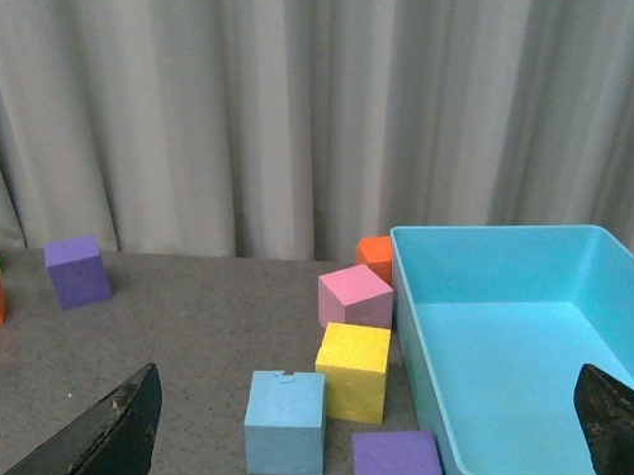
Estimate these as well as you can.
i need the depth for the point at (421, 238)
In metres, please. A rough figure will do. Maybe 0.57 m.
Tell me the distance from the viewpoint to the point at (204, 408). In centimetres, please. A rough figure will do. I'd say 46 cm.
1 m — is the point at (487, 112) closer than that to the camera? Yes
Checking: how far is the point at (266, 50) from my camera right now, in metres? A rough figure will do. Depth: 0.58 m.
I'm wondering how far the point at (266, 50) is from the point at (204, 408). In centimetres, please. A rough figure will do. 39 cm or so.
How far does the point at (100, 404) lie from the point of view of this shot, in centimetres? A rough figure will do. Maybe 8 cm.
